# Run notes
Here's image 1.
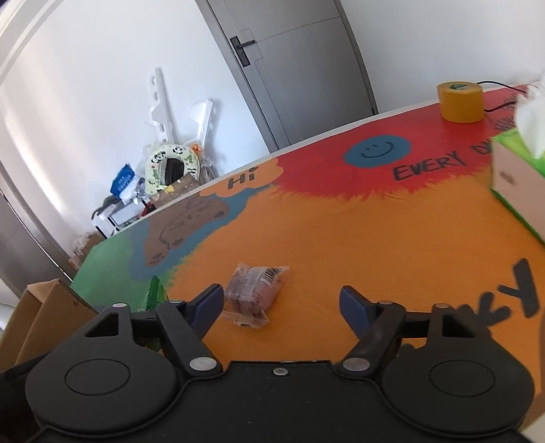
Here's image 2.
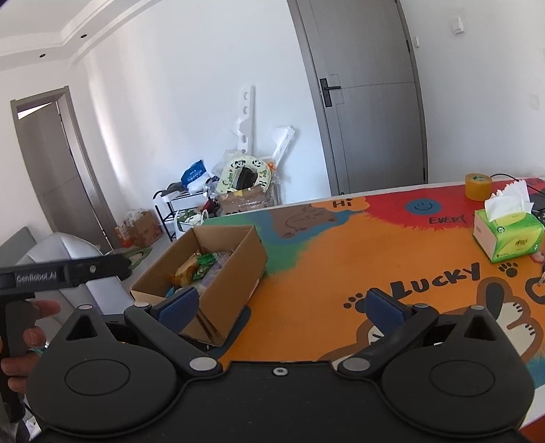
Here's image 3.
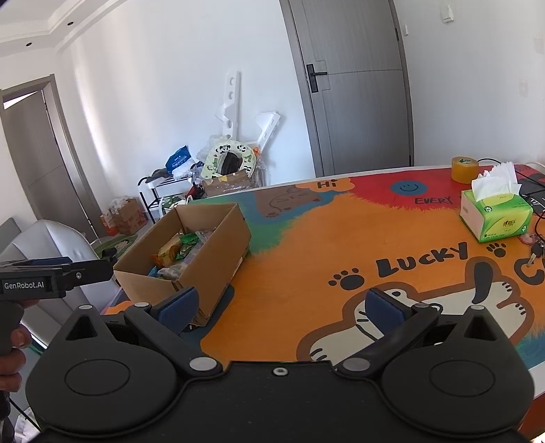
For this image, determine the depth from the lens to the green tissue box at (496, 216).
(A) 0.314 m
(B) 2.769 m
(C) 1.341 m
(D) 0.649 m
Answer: (A) 0.314 m
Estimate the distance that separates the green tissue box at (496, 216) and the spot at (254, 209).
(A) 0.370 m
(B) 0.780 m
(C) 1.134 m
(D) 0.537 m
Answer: (D) 0.537 m
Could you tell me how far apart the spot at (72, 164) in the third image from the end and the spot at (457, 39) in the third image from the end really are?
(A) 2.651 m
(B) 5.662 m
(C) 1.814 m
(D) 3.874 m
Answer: (A) 2.651 m
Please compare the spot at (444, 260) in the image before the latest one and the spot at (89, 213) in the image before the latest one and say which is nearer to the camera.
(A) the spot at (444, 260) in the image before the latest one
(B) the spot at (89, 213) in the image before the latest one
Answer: (A) the spot at (444, 260) in the image before the latest one
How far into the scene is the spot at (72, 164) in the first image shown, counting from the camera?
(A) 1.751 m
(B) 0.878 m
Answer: (A) 1.751 m
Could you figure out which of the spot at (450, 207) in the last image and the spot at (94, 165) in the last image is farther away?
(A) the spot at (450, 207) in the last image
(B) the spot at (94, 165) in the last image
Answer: (B) the spot at (94, 165) in the last image
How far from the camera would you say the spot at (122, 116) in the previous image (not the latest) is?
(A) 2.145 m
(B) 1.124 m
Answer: (A) 2.145 m
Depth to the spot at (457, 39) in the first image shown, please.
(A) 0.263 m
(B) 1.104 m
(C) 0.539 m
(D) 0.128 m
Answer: (C) 0.539 m
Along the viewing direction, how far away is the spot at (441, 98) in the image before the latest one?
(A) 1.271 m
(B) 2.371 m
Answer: (A) 1.271 m
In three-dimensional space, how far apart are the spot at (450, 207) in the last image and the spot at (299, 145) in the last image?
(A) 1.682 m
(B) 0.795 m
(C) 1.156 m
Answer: (A) 1.682 m
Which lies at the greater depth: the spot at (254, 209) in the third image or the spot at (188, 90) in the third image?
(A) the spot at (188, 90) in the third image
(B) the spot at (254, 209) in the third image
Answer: (A) the spot at (188, 90) in the third image
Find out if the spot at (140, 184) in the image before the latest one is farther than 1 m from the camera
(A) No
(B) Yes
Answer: (B) Yes
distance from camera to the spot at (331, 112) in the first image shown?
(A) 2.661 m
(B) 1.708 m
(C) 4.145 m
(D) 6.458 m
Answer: (B) 1.708 m
